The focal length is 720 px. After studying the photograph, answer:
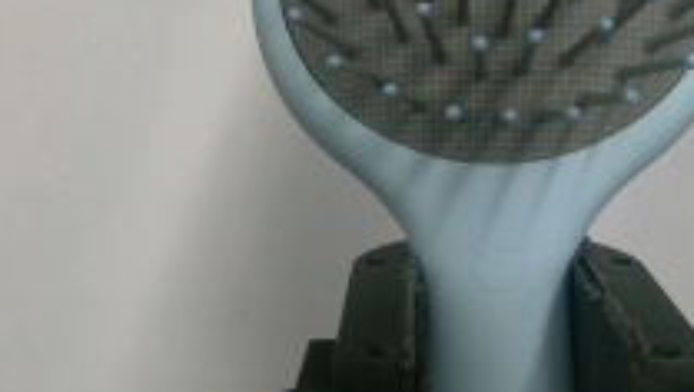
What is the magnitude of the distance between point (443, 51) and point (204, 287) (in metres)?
0.203

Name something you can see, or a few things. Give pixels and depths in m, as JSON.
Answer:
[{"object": "hairbrush", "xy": [496, 357], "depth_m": 0.090}]

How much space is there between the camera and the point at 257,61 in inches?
11.54

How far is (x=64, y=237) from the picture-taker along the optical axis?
0.300 metres

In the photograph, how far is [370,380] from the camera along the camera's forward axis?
7.5 centimetres

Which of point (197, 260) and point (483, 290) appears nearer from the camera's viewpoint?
point (483, 290)

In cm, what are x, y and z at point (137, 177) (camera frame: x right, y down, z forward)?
(-8.1, -0.6, 29.7)

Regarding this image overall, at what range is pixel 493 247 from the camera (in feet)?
0.301

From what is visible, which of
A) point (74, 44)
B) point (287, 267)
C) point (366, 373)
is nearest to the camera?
point (366, 373)

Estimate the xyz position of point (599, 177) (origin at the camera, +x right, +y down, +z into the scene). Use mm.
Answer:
(33, -2, 90)

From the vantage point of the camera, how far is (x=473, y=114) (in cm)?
9.3

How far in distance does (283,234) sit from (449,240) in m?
0.184

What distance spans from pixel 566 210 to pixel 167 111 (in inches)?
9.18

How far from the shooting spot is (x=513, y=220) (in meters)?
0.092

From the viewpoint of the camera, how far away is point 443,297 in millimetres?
93

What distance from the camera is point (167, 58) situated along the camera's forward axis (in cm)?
30.5

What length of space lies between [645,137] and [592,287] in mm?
20

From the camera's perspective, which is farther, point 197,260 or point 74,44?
point 74,44
